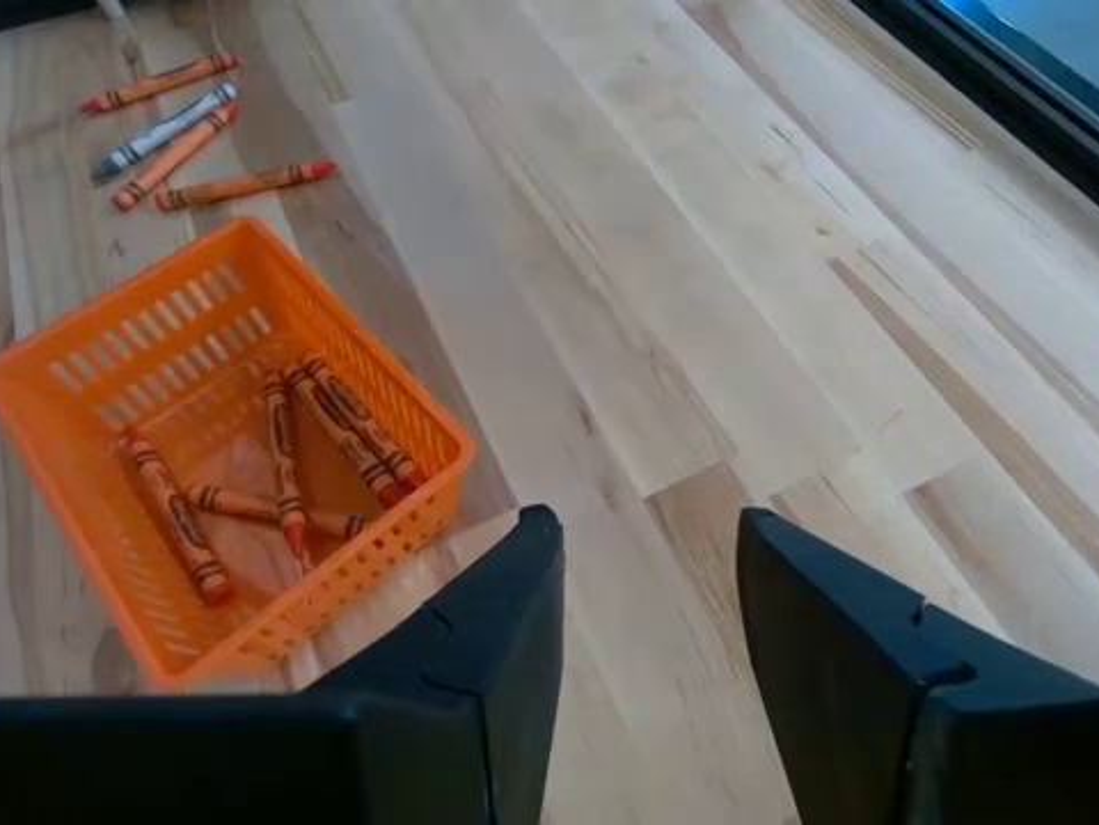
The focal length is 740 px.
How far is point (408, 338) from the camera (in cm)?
33.4
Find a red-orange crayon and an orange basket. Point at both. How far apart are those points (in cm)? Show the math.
Red-orange crayon: pixel (188, 145), depth ≈ 40.2 cm
Orange basket: pixel (147, 363), depth ≈ 29.7 cm
Gap across the image ≈ 13.2 cm
Depth gap = 40.2 - 29.7 = 10.5 cm
Distance = sqrt(gap across the image^2 + depth gap^2) = sqrt(13.2^2 + 10.5^2) = 16.9 cm
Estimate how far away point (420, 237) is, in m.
0.365
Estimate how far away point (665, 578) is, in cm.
27.3
